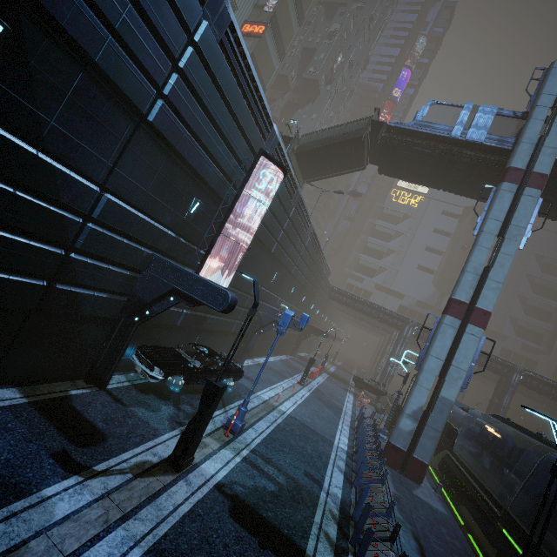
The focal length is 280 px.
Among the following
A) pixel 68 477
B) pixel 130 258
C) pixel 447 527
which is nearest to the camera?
pixel 68 477

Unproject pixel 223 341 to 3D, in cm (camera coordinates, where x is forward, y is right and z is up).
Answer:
(1850, -367, -419)

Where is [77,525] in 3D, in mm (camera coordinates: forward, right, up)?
(5102, -3675, -4520)

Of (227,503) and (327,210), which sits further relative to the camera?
(327,210)

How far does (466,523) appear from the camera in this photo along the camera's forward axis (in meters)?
14.4

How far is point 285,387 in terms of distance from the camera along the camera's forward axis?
21.1 m

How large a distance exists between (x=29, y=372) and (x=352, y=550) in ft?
34.4

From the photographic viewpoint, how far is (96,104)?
686 cm

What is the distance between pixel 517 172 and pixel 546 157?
5.88ft

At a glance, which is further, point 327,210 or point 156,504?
point 327,210

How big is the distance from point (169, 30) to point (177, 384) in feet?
35.6

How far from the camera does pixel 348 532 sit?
8.52m

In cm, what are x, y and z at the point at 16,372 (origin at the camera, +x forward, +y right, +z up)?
(773, -728, -262)

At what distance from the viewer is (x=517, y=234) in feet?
53.2

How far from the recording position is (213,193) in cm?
1180

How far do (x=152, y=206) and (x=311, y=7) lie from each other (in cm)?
4751

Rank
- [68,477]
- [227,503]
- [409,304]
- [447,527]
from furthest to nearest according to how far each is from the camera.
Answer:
[409,304] > [447,527] > [227,503] > [68,477]

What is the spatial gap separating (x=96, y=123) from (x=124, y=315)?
231 inches

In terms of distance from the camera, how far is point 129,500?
19.9 ft

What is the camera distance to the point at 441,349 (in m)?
15.9

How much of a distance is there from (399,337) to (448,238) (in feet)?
170

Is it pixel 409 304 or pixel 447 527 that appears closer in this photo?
pixel 447 527

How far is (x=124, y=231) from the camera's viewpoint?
8.67 m
